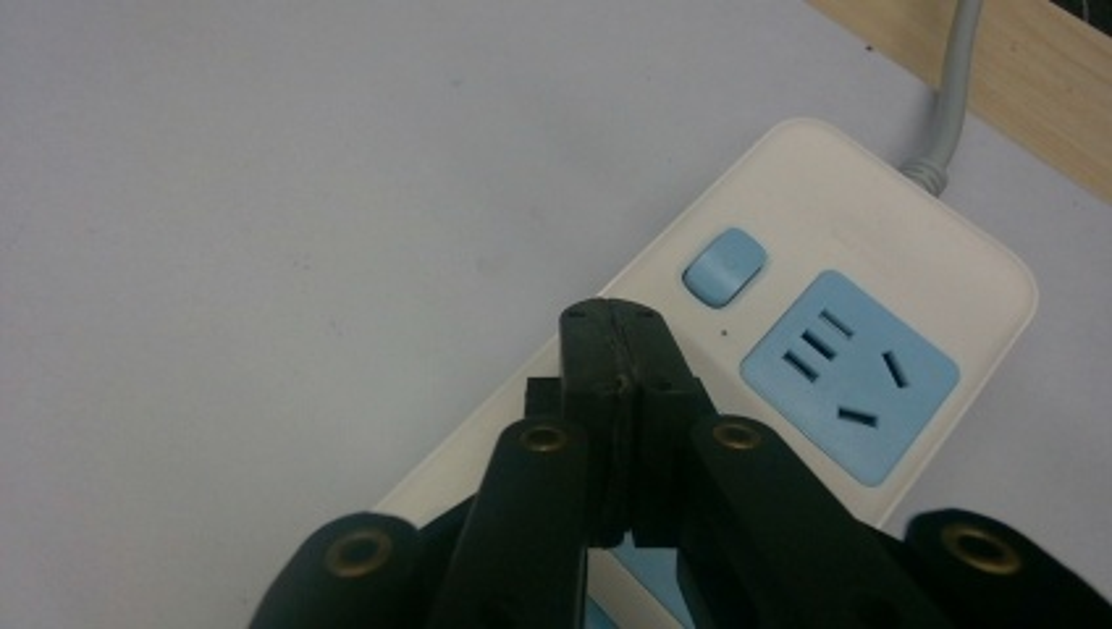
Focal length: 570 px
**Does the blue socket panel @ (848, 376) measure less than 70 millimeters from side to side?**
Yes

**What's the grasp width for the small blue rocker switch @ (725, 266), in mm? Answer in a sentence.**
The real-world width of the small blue rocker switch @ (725, 266) is close to 11 millimeters.

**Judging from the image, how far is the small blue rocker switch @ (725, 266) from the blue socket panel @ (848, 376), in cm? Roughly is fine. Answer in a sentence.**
The distance separating the small blue rocker switch @ (725, 266) and the blue socket panel @ (848, 376) is roughly 3 centimeters.

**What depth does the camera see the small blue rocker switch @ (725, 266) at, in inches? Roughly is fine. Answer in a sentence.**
Measured from the camera, the small blue rocker switch @ (725, 266) is 5 inches away.

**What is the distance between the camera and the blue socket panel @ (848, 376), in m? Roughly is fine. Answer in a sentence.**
The depth of the blue socket panel @ (848, 376) is 0.11 meters.

